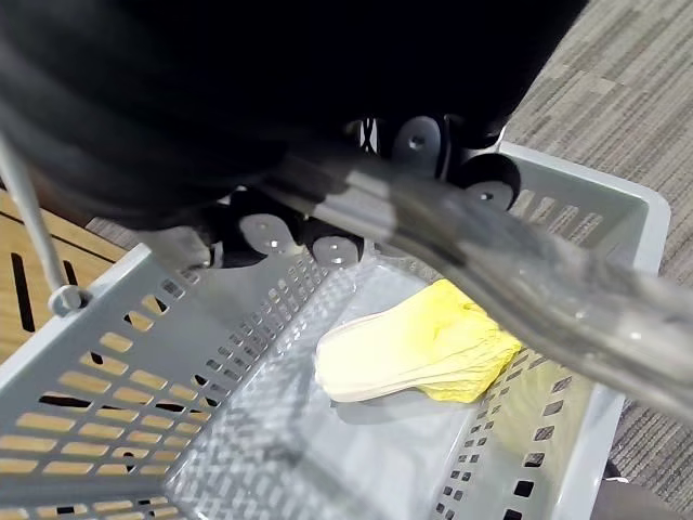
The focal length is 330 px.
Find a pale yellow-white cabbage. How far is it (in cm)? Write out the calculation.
Location: (417, 353)
Opposite edges: (393, 307), (436, 400)
Size in pixels = sqrt((436 - 393)**2 + (400 - 307)**2) = 102 px
True size ~ 9.0 cm
Depth = focal length * true size / size in pixels = 330 * 9.0 / 102 = 29.1 cm
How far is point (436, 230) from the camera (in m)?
0.071
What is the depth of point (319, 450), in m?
0.306
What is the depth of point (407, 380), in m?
0.284
